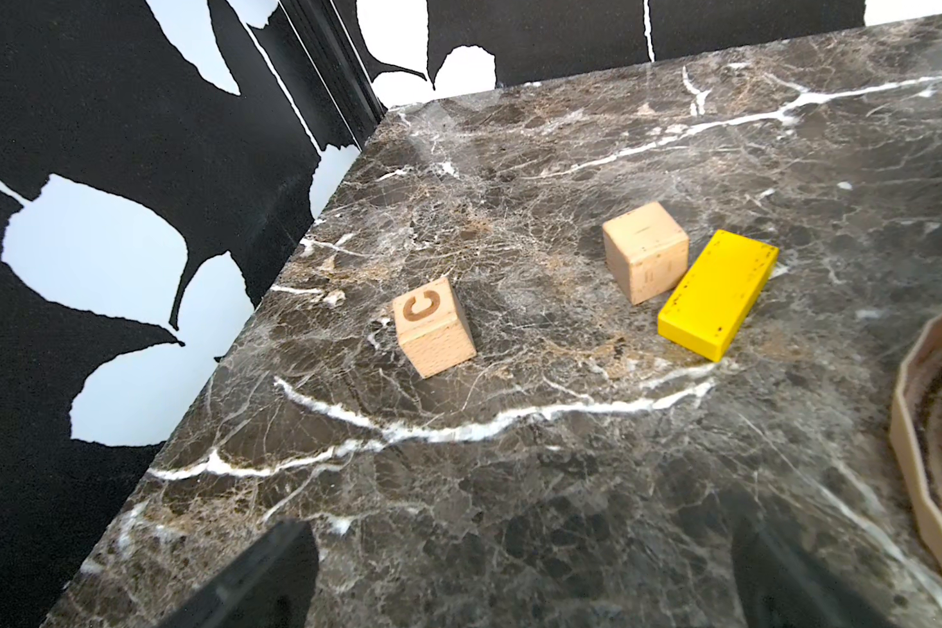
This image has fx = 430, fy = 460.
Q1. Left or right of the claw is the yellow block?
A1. right

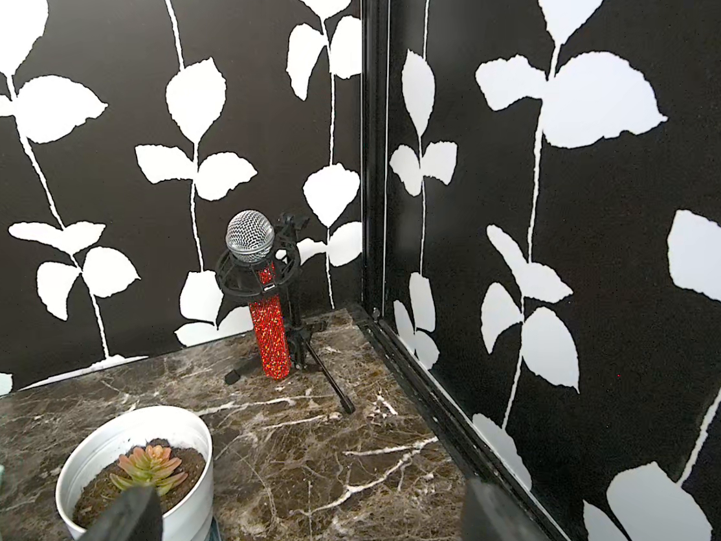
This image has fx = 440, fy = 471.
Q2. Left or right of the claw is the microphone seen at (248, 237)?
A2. left

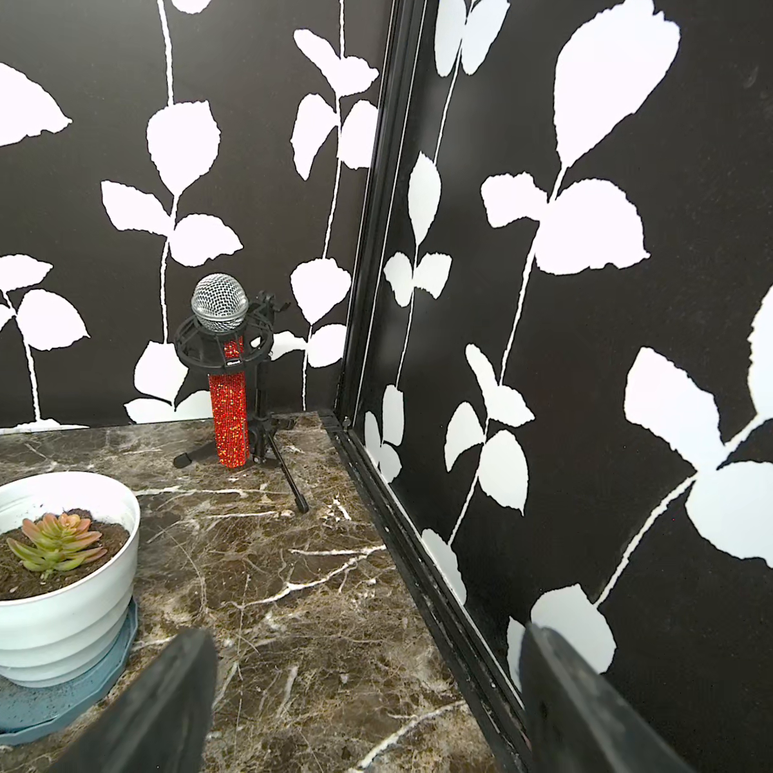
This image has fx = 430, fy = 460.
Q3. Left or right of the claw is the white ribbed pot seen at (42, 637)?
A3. left

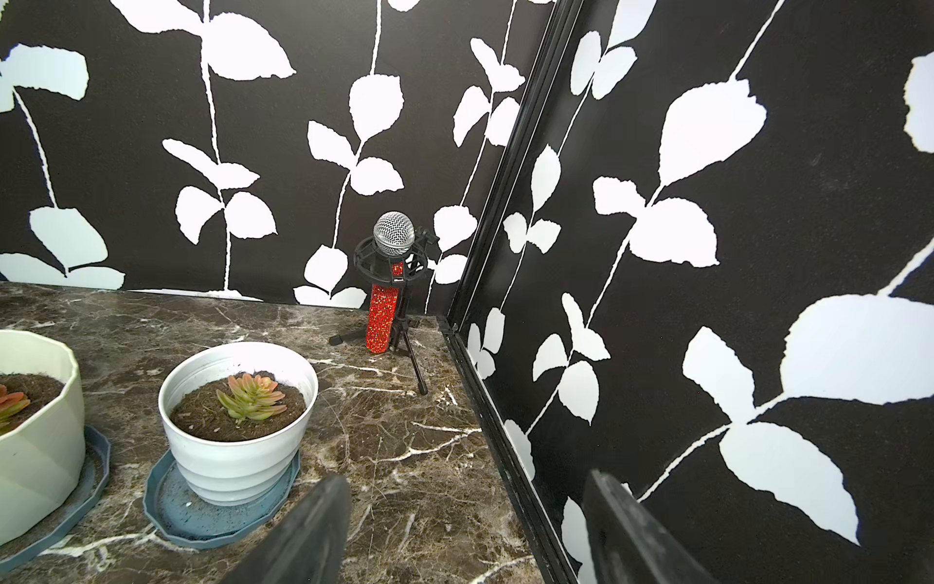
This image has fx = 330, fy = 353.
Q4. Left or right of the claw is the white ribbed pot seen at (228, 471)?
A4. left

